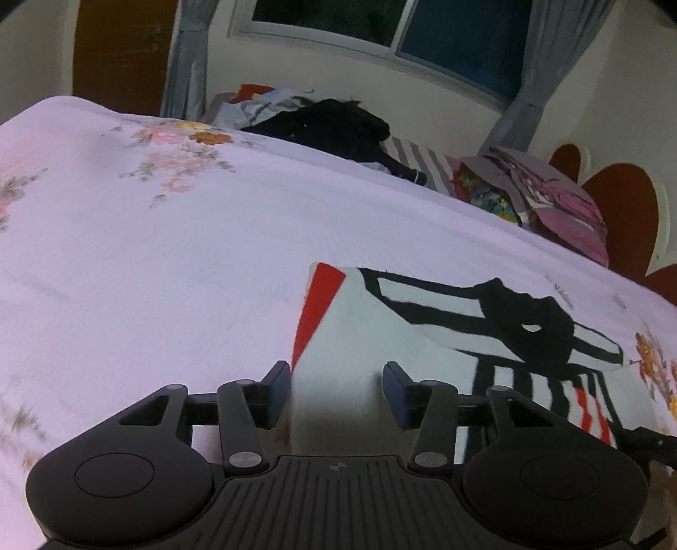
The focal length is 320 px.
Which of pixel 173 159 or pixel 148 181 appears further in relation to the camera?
pixel 173 159

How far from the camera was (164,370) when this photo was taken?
0.157 m

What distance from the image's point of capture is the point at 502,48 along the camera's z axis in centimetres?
118.9

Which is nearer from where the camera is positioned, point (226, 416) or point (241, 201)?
point (226, 416)

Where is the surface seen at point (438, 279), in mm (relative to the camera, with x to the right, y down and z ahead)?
(96, -13, 293)

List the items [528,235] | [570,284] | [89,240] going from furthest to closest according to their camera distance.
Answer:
1. [528,235]
2. [570,284]
3. [89,240]

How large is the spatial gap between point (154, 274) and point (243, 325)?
79 millimetres

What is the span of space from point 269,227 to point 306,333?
124mm

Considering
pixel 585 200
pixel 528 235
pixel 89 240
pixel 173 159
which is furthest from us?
pixel 585 200

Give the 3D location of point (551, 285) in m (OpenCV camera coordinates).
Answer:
(0.291, -0.011, 0.361)

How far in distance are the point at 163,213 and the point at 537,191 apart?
1.107 meters

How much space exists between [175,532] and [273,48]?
181.1 cm

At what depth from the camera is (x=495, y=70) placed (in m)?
1.293

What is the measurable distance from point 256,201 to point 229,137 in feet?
0.530

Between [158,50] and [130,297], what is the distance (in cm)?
187.7

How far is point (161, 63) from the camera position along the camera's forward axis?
3.956 feet

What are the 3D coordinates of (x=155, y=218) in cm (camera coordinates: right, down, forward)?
(-15.9, -6.6, 23.7)

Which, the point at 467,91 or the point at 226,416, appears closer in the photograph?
the point at 226,416

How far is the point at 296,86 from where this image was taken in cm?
139.0

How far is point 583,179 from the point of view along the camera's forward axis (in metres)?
1.225

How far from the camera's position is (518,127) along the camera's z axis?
1.405 meters

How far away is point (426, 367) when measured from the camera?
20.4cm

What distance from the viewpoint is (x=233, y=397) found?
0.091 metres
